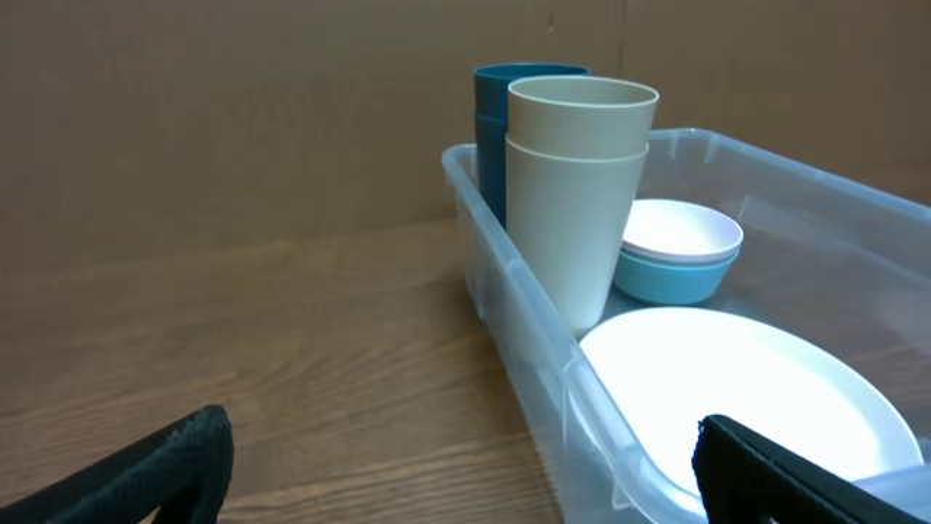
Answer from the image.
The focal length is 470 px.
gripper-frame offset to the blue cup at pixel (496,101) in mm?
right 21mm; up 26mm; forward 295mm
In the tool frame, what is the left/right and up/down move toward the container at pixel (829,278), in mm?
right 284mm; down 100mm
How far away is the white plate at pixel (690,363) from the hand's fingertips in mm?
289mm
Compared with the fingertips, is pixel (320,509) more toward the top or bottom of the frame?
bottom
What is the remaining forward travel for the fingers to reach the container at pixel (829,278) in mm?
254mm
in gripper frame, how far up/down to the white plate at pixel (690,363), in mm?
down 138mm
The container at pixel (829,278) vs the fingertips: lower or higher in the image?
higher
